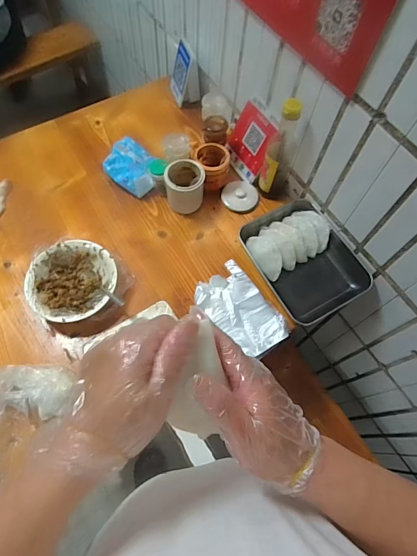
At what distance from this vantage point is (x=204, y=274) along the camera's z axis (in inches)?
30.76

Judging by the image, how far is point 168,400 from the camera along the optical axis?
266mm

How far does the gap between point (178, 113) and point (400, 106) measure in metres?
0.60

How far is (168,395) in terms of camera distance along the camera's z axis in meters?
0.27

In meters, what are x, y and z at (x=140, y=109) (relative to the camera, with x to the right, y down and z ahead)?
(-0.186, -0.460, 0.971)

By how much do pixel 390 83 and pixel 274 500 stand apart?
0.55 meters

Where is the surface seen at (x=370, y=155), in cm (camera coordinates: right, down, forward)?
(27.6, -20.9, 61.0)

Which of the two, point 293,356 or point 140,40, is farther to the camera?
point 140,40

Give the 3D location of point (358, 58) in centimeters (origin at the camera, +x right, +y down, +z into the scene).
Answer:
(22.3, -32.7, 52.7)

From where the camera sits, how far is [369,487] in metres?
0.29

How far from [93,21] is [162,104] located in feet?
2.88

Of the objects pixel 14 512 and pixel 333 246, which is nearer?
pixel 14 512

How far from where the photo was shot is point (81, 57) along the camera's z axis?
164.4 centimetres

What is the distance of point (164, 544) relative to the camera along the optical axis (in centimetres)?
28.1

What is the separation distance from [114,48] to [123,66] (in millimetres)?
71

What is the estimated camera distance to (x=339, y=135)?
2.114 ft

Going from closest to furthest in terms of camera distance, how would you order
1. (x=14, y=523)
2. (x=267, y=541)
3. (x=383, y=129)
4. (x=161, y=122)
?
(x=14, y=523) < (x=267, y=541) < (x=383, y=129) < (x=161, y=122)

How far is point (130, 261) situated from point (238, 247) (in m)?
0.24

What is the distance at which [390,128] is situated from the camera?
548 mm

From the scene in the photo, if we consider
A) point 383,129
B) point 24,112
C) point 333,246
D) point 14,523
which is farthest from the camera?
point 24,112

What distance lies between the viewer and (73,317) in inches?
26.81

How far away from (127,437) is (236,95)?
82.5 cm

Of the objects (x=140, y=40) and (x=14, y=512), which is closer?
(x=14, y=512)
